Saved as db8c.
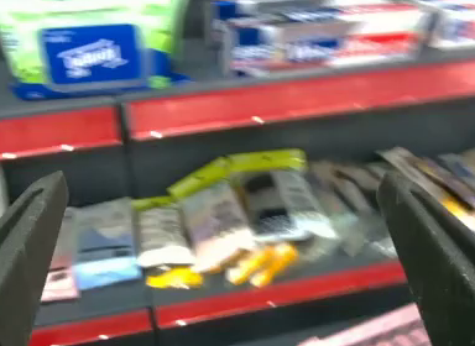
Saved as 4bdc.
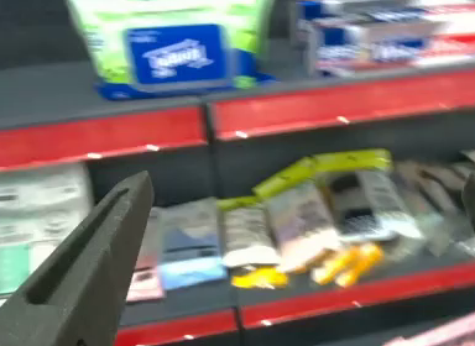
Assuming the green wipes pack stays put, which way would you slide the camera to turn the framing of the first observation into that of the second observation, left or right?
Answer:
left
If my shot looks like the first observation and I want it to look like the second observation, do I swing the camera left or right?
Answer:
left
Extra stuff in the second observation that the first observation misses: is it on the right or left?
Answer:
left
